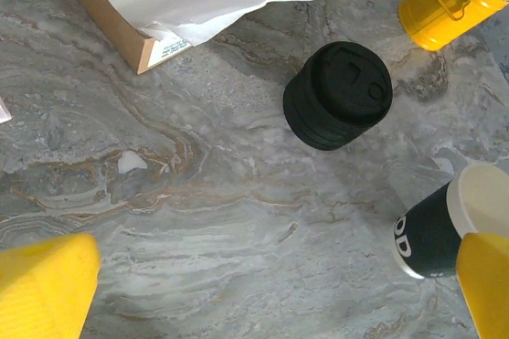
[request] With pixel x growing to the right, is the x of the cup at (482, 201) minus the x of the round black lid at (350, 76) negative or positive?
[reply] Positive.
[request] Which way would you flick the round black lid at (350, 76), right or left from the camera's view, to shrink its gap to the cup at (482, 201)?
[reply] Right.
